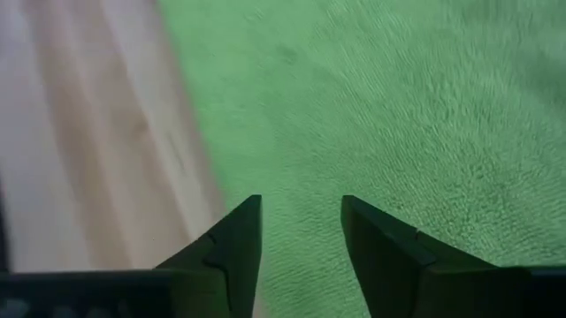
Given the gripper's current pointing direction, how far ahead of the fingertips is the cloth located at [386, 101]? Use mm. 58 millimeters
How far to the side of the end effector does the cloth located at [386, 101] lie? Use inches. 1.8 inches right
